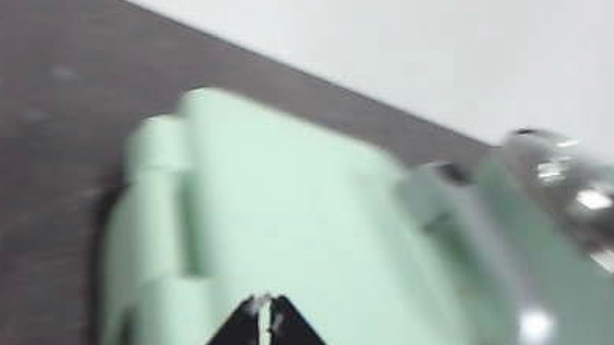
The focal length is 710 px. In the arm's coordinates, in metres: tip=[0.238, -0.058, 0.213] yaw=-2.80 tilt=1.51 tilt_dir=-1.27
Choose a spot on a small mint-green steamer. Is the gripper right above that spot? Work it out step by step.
Small mint-green steamer: at (597, 306)
Going straight down, the gripper lands: below the picture
Offset right in the picture ≈ 0.226 m
Offset up in the picture ≈ 0.207 m
Picture right, in the arm's axes = (cos(yaw), sin(yaw)) = (cos(-2.80), sin(-2.80)) = (-0.942, -0.335)
Picture up, in the arm's axes = (-sin(yaw), cos(yaw)) = (0.335, -0.942)
Move = offset right * picture right + offset up * picture up = 0.226 * (-0.942, -0.335) + 0.207 * (0.335, -0.942) = (-0.144, -0.271) m
Target = tip + move = (0.238, -0.058) + (-0.144, -0.271) = (0.094, -0.329) m
Distance to move = sqrt((-0.144)^2 + (-0.271)^2) = 0.307 m
Lined up (within 0.02 m)? 0.307 >= 0.02, so no
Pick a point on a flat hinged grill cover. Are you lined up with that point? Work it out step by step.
Flat hinged grill cover: at (269, 228)
Going straight down, the gripper lands: below the picture
Offset right in the picture ≈ 0.044 m
Offset up in the picture ≈ 0.193 m
Picture right, in the arm's axes = (cos(yaw), sin(yaw)) = (cos(-2.80), sin(-2.80)) = (-0.942, -0.335)
Picture up, in the arm's axes = (-sin(yaw), cos(yaw)) = (0.335, -0.942)
Move = offset right * picture right + offset up * picture up = 0.044 * (-0.942, -0.335) + 0.193 * (0.335, -0.942) = (0.023, -0.197) m
Target = tip + move = (0.238, -0.058) + (0.023, -0.197) = (0.261, -0.255) m
Distance to move = sqrt(0.023^2 + (-0.197)^2) = 0.198 m
Lined up (within 0.02 m)? 0.198 >= 0.02, so no
